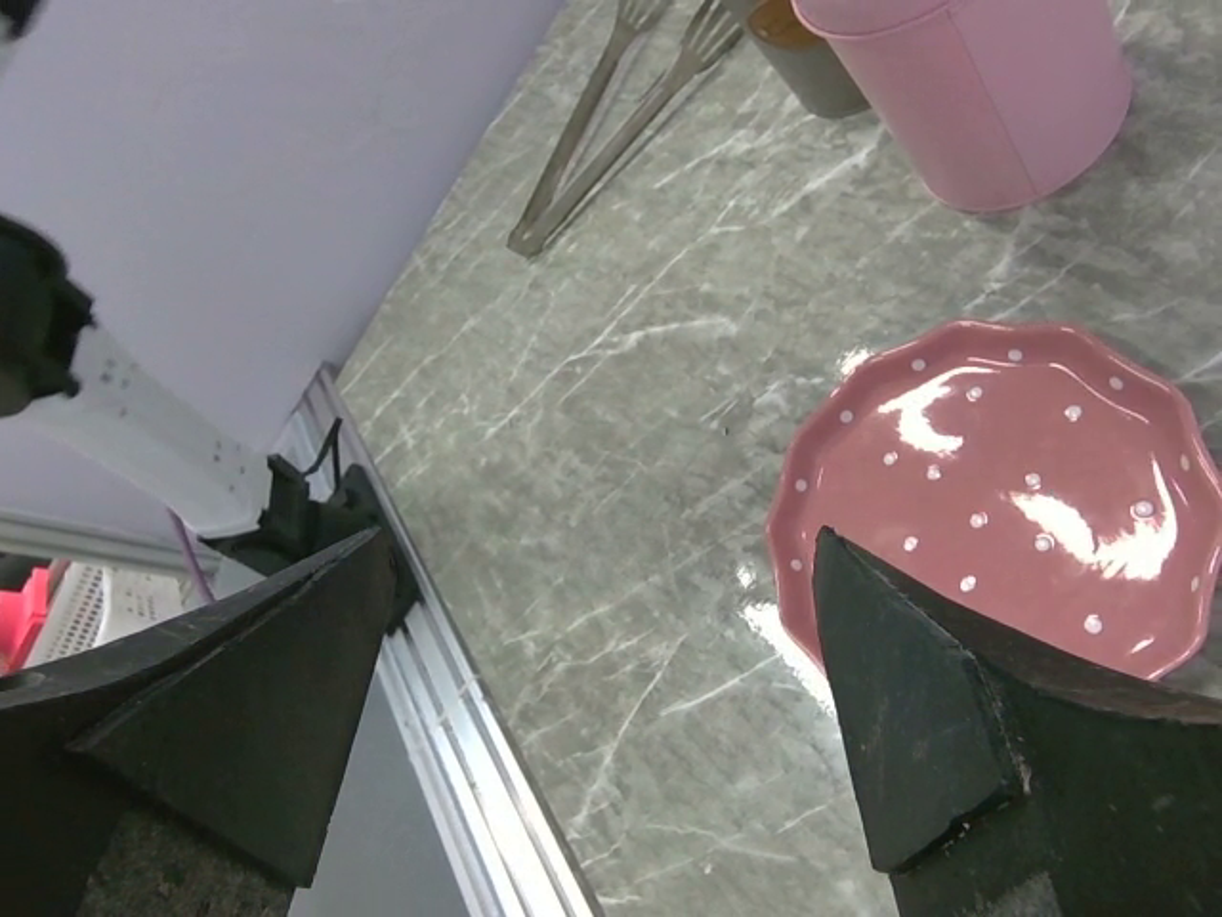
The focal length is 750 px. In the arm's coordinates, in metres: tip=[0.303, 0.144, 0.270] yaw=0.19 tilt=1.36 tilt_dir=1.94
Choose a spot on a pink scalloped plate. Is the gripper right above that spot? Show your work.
Pink scalloped plate: pixel (1028, 472)
Going straight down, the gripper lands at: (1000, 681)
Gap right in the image ≈ 0.031 m
Gap up in the image ≈ 0.088 m
Image right, in the arm's axes = (cos(yaw), sin(yaw)) = (cos(0.19), sin(0.19)) = (0.982, 0.189)
Image up, in the arm's axes = (-sin(yaw), cos(yaw)) = (-0.189, 0.982)
Move = gap right × image right + gap up × image up = 0.031 × (0.982, 0.189) + 0.088 × (-0.189, 0.982) = (0.014, 0.092) m
New position = tip + move = (0.303, 0.144) + (0.014, 0.092) = (0.317, 0.236) m
Length of the move = √(0.014² + 0.092²) = 0.093 m
Lined up (within 0.02 m)? 0.093 ≥ 0.02, so no
